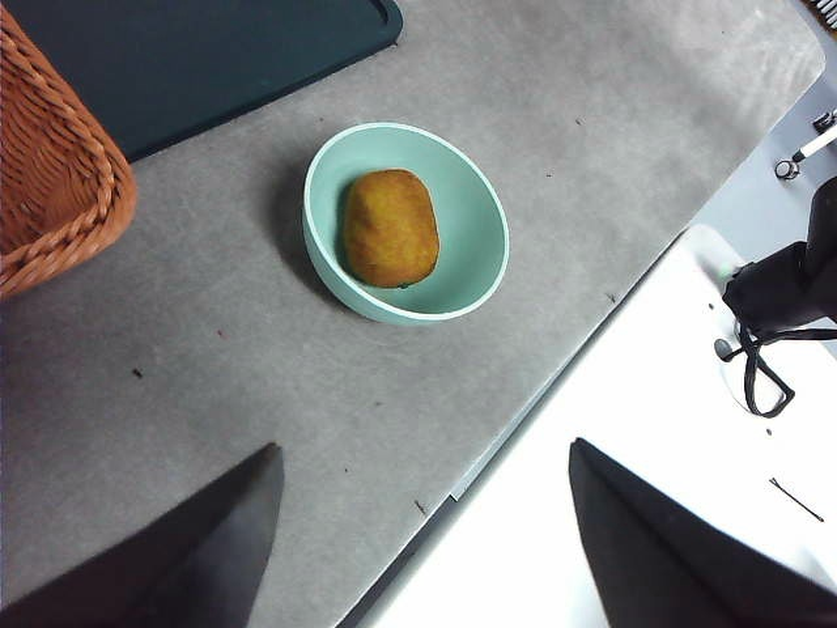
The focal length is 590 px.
Q: whats the distance to the dark rectangular plate near <196, 59> from the gripper fingers
Measure in centimeters. Reply in plain English. It may not be in the frame, in which case answer 'absent'.
A: Something like 32.8 centimetres.
Q: How deep is the teal bowl relative to the fingertips, in the gripper's pointing direction in centimeters? Reply in plain English. It may not be in the frame, in which case answer 'absent'.
A: About 25.0 centimetres along the axis.
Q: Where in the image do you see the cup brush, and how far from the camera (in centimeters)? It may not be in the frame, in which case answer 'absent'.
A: absent
Q: Give the pixel coordinates of the dull orange-brown fruit. It may not be in the frame, in which case answer 'absent'.
A: <389, 226>
Q: Locate a wicker basket and estimate the distance from the camera (centimeters). It may not be in the frame, in which case answer 'absent'.
A: <46, 170>, 26.8 centimetres
